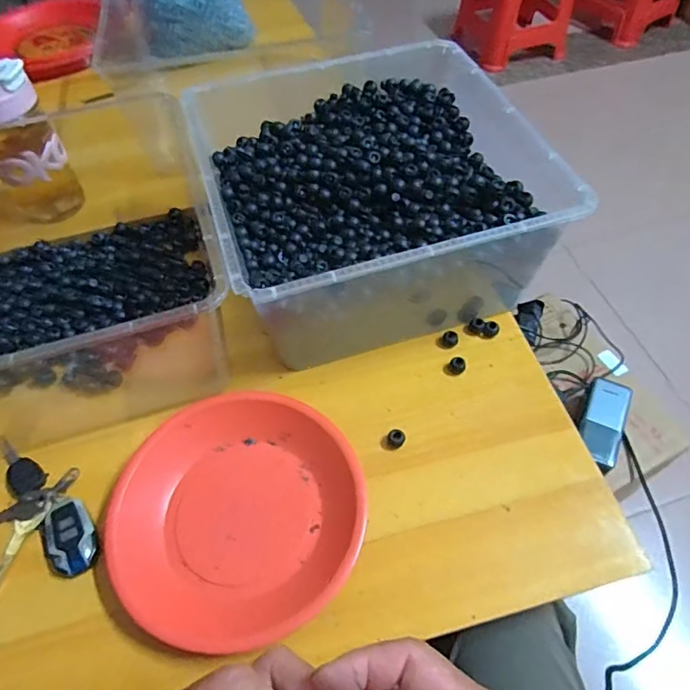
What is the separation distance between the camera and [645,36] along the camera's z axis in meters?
1.882

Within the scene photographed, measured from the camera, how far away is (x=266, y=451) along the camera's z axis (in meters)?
0.463

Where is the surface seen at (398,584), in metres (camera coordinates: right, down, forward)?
(0.040, 0.180, 0.398)

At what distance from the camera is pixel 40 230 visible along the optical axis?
60.6 centimetres

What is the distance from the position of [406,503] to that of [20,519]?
1.013 feet

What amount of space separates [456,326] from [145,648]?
37.3 cm

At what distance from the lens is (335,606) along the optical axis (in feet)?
1.259

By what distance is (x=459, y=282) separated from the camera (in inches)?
18.60

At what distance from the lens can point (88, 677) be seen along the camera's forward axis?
1.208 ft

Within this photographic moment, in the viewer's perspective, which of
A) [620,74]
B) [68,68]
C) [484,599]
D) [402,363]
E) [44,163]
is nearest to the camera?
[484,599]

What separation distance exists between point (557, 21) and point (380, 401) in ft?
5.586

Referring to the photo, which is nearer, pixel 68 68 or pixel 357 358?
pixel 357 358

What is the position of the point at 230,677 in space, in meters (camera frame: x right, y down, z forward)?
(-0.048, 0.139, 0.223)

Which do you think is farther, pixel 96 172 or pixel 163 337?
pixel 96 172

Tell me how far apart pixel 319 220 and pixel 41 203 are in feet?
1.102

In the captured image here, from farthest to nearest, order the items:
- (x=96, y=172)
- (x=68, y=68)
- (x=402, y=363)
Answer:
(x=68, y=68)
(x=96, y=172)
(x=402, y=363)

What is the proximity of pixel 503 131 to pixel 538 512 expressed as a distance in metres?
0.362

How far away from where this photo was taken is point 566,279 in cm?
108.9

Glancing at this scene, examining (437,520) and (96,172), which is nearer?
(437,520)

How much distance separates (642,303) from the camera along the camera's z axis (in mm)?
1222

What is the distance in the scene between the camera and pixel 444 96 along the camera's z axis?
0.582m

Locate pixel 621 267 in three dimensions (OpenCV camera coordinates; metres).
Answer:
(0.659, -0.186, 1.269)

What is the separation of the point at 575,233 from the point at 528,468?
1.029m
